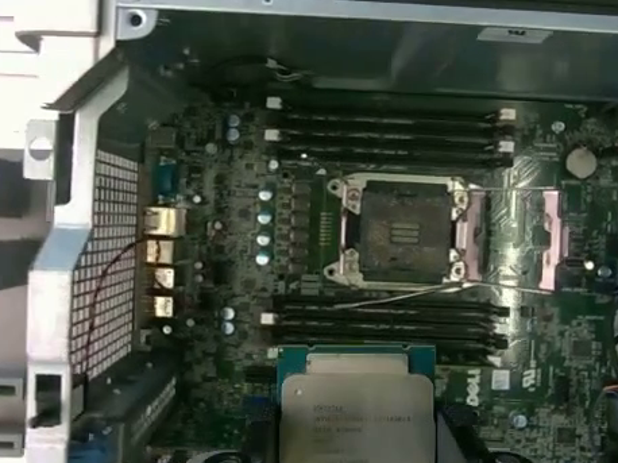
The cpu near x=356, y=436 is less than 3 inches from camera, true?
no
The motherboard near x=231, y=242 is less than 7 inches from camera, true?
no
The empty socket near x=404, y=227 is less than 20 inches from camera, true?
yes
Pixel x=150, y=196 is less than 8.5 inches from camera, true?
no
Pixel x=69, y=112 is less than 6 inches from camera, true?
no
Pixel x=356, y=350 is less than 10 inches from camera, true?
yes
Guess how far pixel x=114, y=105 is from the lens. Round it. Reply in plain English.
Measured from the camera, pixel x=114, y=105 is 9 inches away.
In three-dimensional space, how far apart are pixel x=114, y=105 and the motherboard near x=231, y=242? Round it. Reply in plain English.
The straight-line distance between pixel x=114, y=105 and the motherboard near x=231, y=242 is 6 inches.
